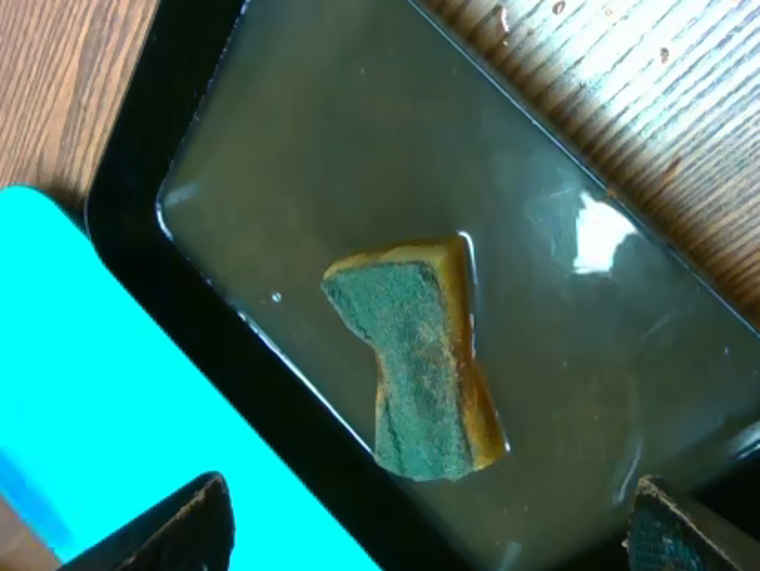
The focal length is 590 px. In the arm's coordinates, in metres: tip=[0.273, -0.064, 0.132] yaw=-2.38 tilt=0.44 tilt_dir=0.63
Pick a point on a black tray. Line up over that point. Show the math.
Black tray: pixel (653, 347)
Where the gripper would land: (592, 261)
Offset right in the picture ≈ 0.025 m
Offset up in the picture ≈ -0.028 m
Picture right, in the arm's axes = (cos(yaw), sin(yaw)) = (cos(-2.38), sin(-2.38)) = (-0.724, -0.690)
Picture up, in the arm's axes = (-sin(yaw), cos(yaw)) = (0.690, -0.724)
Move = offset right · picture right + offset up · picture up = 0.025 · (-0.724, -0.690) + (-0.028) · (0.690, -0.724) = (-0.037, 0.003) m
New position = tip + move = (0.273, -0.064) + (-0.037, 0.003) = (0.236, -0.061) m
Distance to move = √((-0.037)² + 0.003²) = 0.037 m
Lined up already (within 0.02 m)? 0.037 ≥ 0.02, so no
